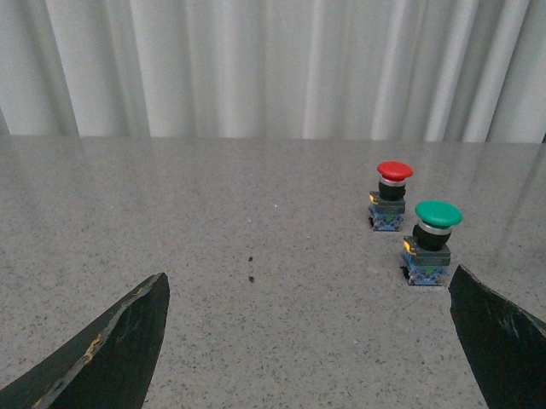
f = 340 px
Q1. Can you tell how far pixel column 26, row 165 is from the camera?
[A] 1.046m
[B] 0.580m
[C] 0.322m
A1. B

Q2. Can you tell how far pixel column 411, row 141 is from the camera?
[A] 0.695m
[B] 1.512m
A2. A

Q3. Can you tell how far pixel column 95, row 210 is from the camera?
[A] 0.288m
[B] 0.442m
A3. B

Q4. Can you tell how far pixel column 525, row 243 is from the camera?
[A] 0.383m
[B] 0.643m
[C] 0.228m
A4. A

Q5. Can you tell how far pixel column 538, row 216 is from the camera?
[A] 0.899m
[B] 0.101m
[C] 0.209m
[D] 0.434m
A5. D

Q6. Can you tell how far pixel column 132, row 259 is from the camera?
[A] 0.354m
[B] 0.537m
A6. A

